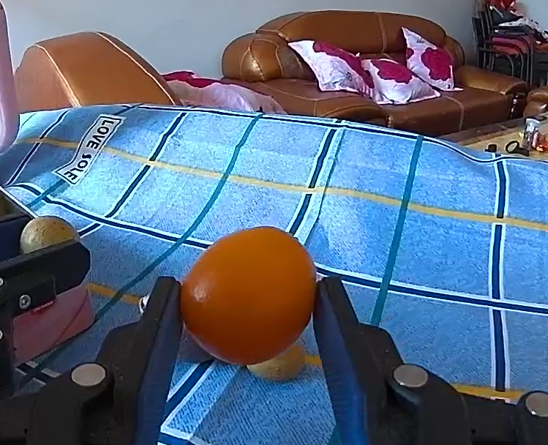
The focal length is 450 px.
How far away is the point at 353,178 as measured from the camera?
36.2 centimetres

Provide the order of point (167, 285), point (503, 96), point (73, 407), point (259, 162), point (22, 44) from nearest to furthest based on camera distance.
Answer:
1. point (73, 407)
2. point (167, 285)
3. point (259, 162)
4. point (22, 44)
5. point (503, 96)

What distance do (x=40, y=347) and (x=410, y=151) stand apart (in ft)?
1.037

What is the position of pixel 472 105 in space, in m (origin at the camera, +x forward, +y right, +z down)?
(2.537, 1.245, -0.693)

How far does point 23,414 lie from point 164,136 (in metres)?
0.379

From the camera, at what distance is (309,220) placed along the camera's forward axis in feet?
1.136

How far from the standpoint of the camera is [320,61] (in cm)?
223.4

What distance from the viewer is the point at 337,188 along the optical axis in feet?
1.176

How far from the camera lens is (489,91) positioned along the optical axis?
2842 mm

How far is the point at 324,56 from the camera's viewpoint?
2.237 m

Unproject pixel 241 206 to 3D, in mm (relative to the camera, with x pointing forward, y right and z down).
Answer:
(367, -27, -13)

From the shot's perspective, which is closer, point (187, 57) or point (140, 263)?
point (140, 263)

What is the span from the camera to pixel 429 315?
0.264 m

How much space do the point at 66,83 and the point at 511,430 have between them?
4.068ft

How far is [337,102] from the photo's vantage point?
2.009m

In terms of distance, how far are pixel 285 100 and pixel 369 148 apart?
1697 mm

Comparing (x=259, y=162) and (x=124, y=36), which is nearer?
(x=259, y=162)

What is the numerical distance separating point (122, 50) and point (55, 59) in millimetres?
207

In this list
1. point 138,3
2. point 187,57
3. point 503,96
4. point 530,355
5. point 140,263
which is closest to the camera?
point 530,355

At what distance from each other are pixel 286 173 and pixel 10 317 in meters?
0.288

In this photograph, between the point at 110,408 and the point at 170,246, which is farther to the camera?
the point at 170,246

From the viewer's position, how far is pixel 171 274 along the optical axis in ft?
0.980

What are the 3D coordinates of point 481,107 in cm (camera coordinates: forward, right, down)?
(260.1, 134.6, -69.9)
